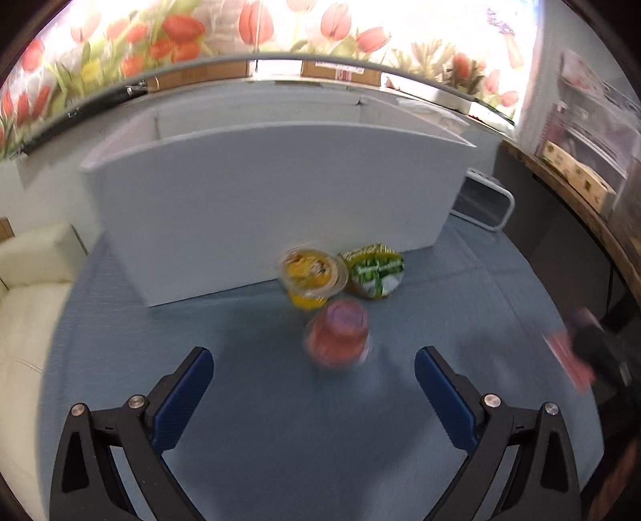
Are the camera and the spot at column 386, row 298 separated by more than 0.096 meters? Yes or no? yes
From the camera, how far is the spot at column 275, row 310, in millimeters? about 176 millimeters
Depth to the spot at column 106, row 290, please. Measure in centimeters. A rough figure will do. about 16 centimeters
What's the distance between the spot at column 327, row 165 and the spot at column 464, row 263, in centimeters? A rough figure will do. about 19 centimeters
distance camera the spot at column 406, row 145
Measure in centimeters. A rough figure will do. about 14 centimeters
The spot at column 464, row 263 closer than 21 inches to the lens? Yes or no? yes
